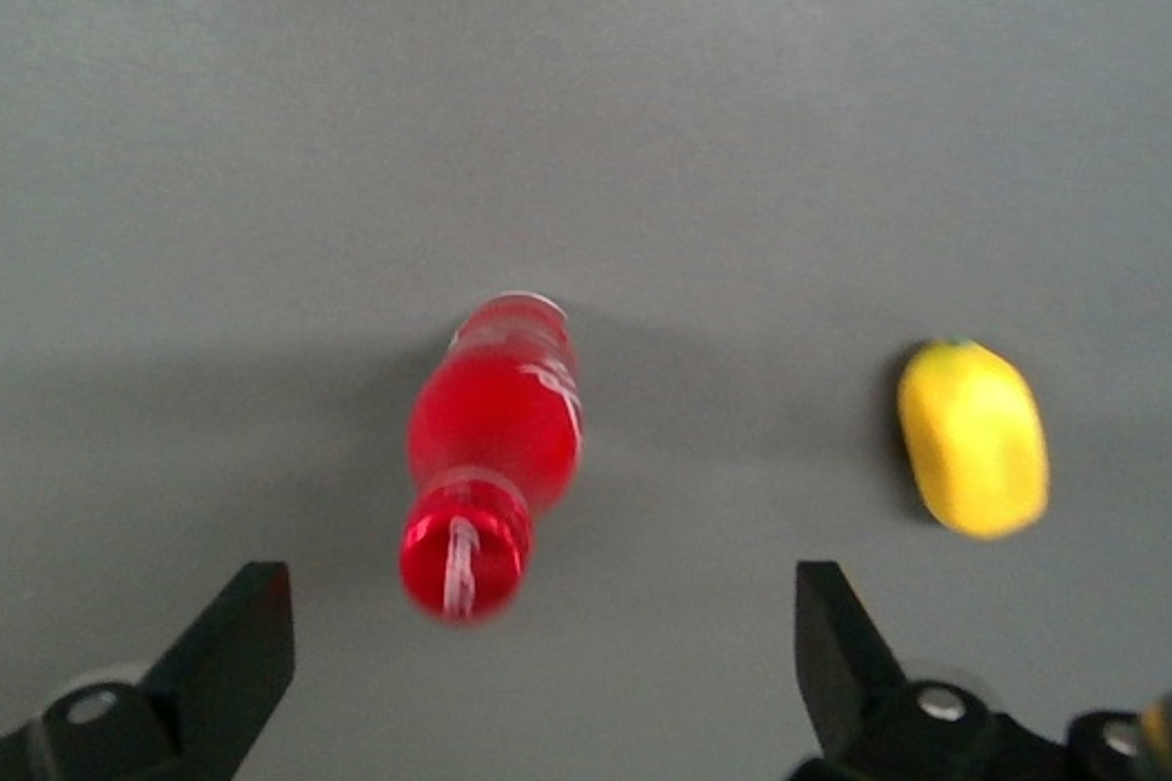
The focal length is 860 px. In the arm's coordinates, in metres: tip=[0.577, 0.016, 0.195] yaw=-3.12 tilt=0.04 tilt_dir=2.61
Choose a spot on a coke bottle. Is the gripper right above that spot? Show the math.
Coke bottle: pixel (493, 447)
Where the gripper would land: (543, 450)
Offset right in the image ~ -0.012 m
Offset up in the image ~ 0.003 m
Image right, in the arm's axes = (cos(yaw), sin(yaw)) = (cos(-3.12), sin(-3.12)) = (-1.000, -0.022)
Image up, in the arm's axes = (-sin(yaw), cos(yaw)) = (0.022, -1.000)
Move = offset right * image right + offset up * image up = -0.012 * (-1.000, -0.022) + 0.003 * (0.022, -1.000) = (0.012, -0.003) m
New position = tip + move = (0.577, 0.016) + (0.012, -0.003) = (0.589, 0.013) m
Distance to move = sqrt(0.012**2 + (-0.003)**2) = 0.012 m
Lined up (within 0.02 m)? 0.012 < 0.02, so yes
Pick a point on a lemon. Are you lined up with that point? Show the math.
Lemon: pixel (973, 438)
Where the gripper would land: (543, 450)
Offset right in the image ~ 0.163 m
Offset up in the image ~ -0.035 m
Image right, in the arm's axes = (cos(yaw), sin(yaw)) = (cos(-3.12), sin(-3.12)) = (-1.000, -0.022)
Image up, in the arm's axes = (-sin(yaw), cos(yaw)) = (0.022, -1.000)
Move = offset right * image right + offset up * image up = 0.163 * (-1.000, -0.022) + (-0.035) * (0.022, -1.000) = (-0.164, 0.031) m
New position = tip + move = (0.577, 0.016) + (-0.164, 0.031) = (0.413, 0.047) m
Distance to move = sqrt((-0.164)**2 + 0.031**2) = 0.167 m
Lined up (within 0.02 m)? 0.167 >= 0.02, so no
